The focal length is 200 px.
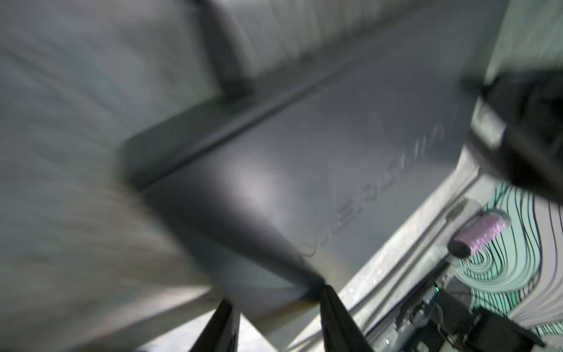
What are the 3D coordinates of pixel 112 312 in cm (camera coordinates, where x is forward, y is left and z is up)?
(6.7, 5.6, -4.2)

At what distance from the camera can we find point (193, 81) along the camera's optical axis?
0.054 metres

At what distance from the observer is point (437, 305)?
37.9cm

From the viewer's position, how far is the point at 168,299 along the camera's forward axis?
0.254ft

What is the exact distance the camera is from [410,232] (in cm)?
22.2

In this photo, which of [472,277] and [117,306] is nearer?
[117,306]

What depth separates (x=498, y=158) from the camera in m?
0.118

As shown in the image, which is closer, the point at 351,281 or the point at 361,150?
the point at 361,150

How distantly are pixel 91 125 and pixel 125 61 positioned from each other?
0.053 ft

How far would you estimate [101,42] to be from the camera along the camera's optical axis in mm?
43

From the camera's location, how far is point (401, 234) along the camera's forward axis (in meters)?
0.207

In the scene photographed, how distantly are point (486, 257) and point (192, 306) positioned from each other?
0.814m

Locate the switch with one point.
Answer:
[304,152]

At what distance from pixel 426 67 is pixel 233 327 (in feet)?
0.367

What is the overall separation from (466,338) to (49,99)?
55.2 cm

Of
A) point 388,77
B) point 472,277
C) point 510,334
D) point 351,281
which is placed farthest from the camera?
point 472,277

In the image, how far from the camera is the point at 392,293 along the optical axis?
281 mm

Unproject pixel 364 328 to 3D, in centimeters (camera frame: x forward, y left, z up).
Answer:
(26.7, -11.9, -18.7)
